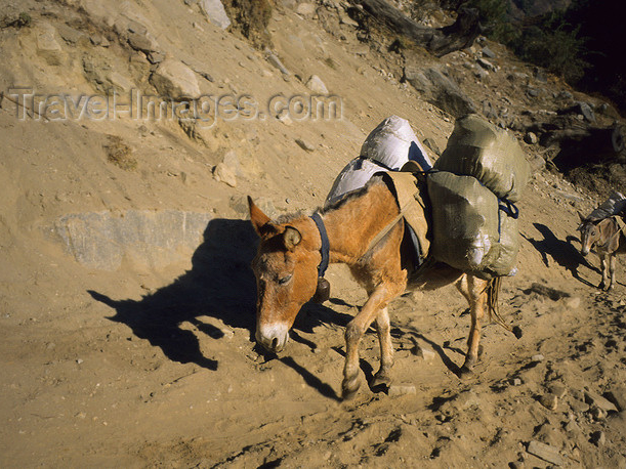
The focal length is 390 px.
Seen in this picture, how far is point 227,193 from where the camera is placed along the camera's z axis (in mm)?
6001

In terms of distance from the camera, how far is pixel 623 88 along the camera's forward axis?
19826 mm

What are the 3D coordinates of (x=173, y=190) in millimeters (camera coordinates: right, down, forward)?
(-1984, -619, 5487)

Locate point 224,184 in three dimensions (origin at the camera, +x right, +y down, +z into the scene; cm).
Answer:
(-139, -78, 610)

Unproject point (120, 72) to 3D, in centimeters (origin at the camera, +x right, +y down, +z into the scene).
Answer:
(-313, -264, 625)

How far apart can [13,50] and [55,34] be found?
24.9 inches

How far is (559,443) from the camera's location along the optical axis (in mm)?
3568

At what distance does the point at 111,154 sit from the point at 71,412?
3.46 metres

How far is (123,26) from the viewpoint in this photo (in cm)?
652

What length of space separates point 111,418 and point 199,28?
8.81 m

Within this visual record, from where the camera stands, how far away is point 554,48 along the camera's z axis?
19145mm

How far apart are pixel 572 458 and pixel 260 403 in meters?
2.81

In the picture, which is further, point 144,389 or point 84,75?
point 84,75

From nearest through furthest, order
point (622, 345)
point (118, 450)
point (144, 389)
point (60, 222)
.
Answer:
point (118, 450) → point (144, 389) → point (60, 222) → point (622, 345)

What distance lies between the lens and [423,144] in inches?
457

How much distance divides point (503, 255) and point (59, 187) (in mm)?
5045

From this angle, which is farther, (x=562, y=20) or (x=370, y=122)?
(x=562, y=20)

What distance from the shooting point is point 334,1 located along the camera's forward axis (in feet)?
50.9

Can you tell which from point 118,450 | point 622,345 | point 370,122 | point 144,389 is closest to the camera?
point 118,450

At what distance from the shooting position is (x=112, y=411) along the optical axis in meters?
3.12

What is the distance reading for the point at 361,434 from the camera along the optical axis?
10.5ft

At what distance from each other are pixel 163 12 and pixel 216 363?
796 centimetres

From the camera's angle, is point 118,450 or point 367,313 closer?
point 118,450
